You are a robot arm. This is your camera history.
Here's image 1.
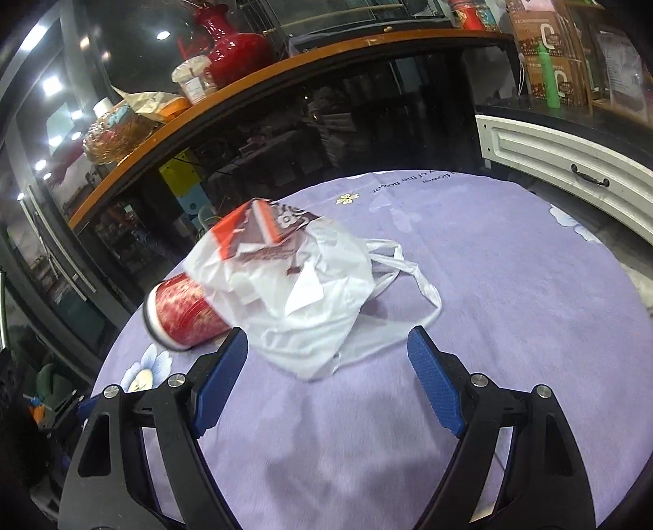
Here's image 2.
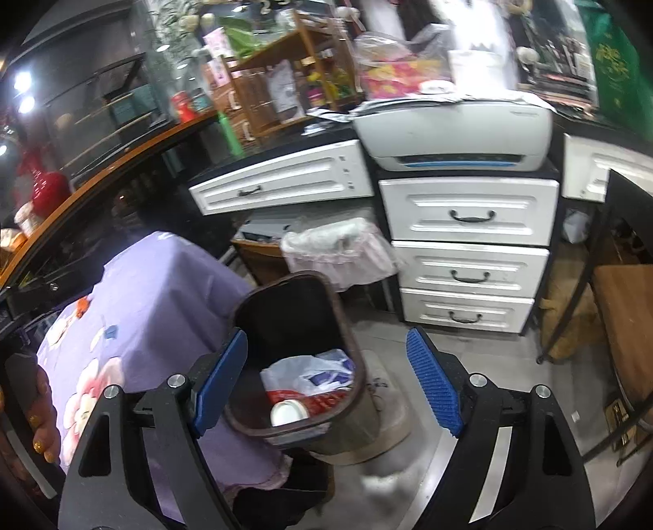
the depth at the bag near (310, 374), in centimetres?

About 49.0 cm.

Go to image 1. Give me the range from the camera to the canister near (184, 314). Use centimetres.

About 21.0 cm.

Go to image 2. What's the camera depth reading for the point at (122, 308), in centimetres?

About 27.8 cm.

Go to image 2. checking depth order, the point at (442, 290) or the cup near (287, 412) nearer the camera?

The cup near (287, 412).

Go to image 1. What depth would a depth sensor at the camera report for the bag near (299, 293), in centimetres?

About 17.1 cm.

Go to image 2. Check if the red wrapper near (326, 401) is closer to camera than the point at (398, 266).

Yes.

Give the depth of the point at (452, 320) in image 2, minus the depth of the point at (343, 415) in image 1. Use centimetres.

59.1 cm.

